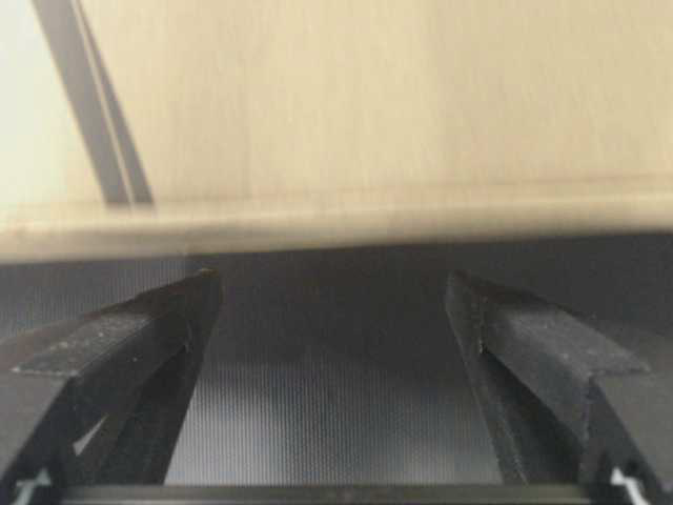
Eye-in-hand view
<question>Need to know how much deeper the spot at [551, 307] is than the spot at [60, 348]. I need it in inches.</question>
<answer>~0.8 inches</answer>
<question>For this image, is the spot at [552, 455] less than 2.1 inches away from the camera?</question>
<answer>No</answer>
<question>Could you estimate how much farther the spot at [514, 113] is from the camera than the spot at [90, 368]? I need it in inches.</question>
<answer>~1.4 inches</answer>
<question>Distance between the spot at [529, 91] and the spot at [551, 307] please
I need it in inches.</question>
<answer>~1.6 inches</answer>
